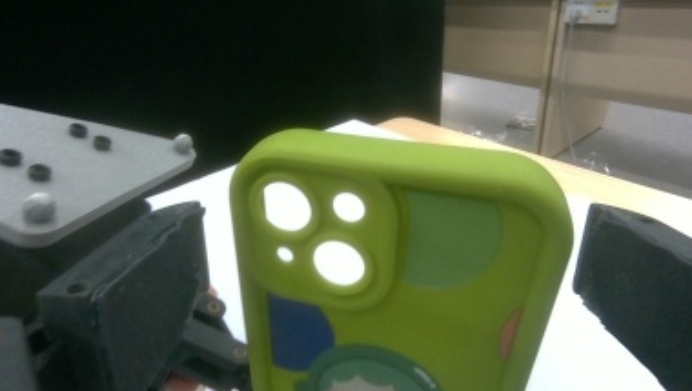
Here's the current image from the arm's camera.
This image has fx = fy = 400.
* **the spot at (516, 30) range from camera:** 158.7 cm
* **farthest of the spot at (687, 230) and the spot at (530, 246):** The spot at (687, 230)
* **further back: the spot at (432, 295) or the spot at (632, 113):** The spot at (632, 113)
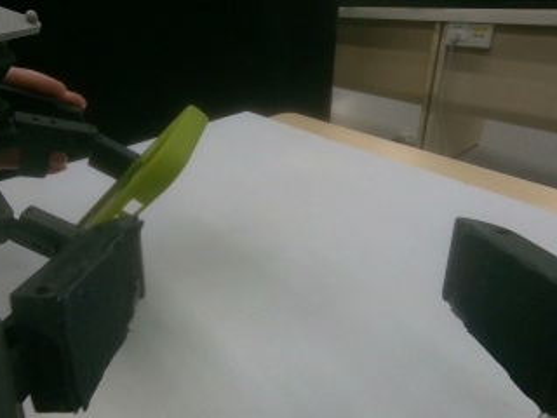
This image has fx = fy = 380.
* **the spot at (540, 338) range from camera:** 7.3 cm
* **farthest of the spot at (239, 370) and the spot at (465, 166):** The spot at (465, 166)
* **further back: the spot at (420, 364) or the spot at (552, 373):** The spot at (420, 364)
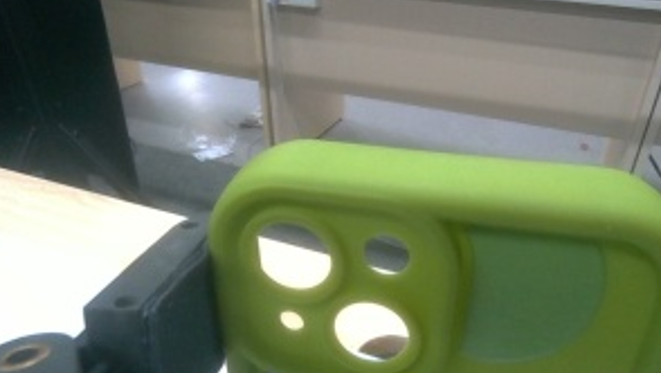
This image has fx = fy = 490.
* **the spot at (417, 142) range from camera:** 204.6 cm
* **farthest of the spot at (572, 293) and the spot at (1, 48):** The spot at (1, 48)
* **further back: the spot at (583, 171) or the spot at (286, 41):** The spot at (286, 41)
